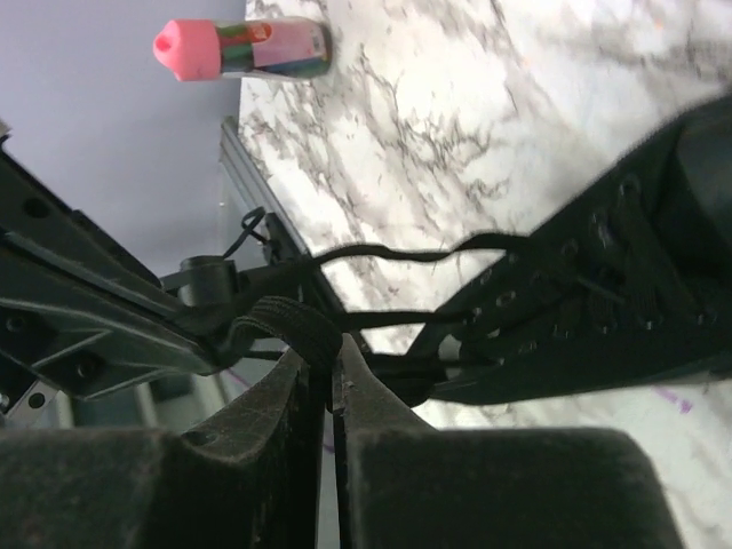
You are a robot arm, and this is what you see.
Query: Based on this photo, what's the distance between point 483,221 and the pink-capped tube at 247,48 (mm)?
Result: 221
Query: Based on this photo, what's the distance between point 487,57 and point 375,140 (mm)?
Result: 124
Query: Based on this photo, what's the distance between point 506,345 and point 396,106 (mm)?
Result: 200
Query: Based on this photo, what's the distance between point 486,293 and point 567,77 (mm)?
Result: 107
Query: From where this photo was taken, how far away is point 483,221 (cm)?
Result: 29.8
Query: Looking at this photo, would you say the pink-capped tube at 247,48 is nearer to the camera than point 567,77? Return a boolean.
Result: false
